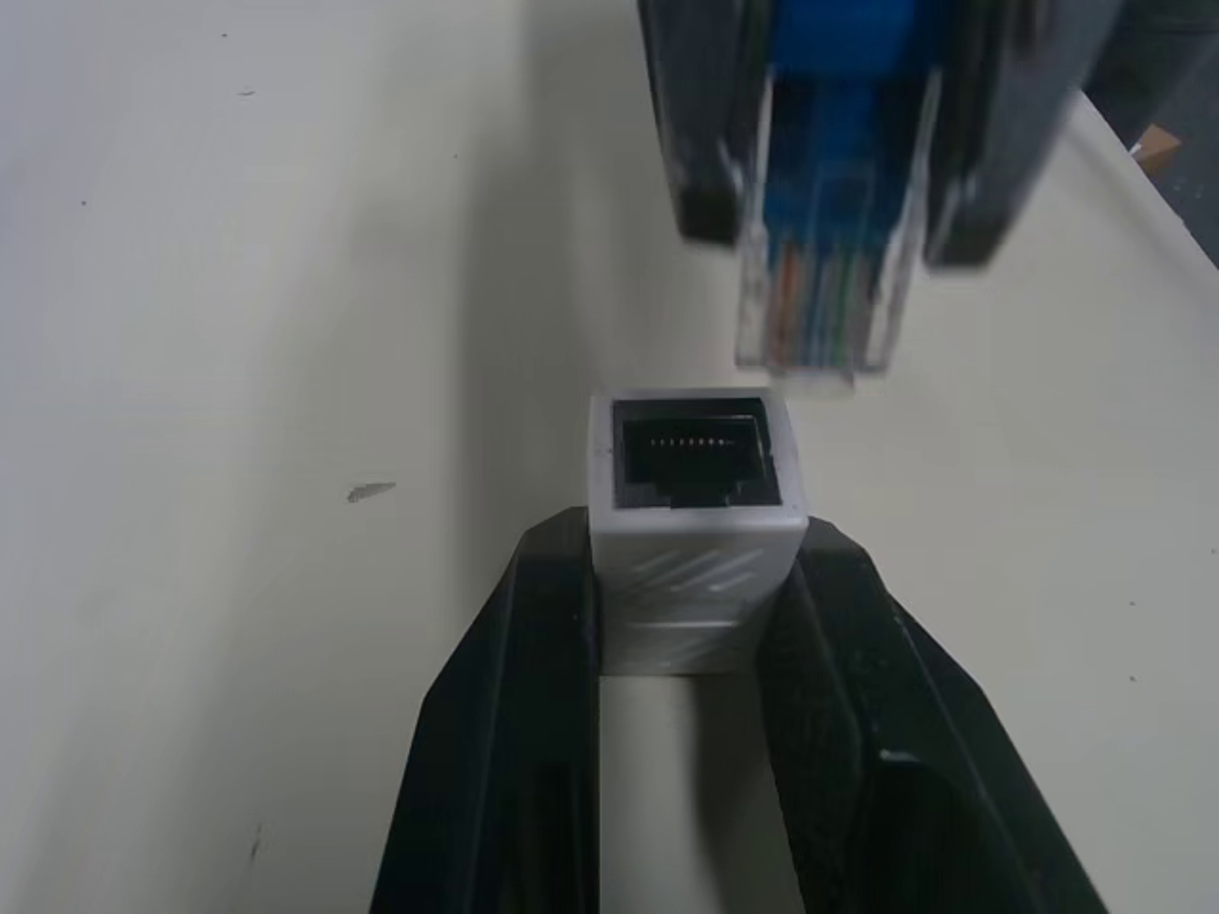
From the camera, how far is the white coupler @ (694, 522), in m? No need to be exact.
Somewhere near 0.07 m.
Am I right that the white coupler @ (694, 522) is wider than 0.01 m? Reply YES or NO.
YES
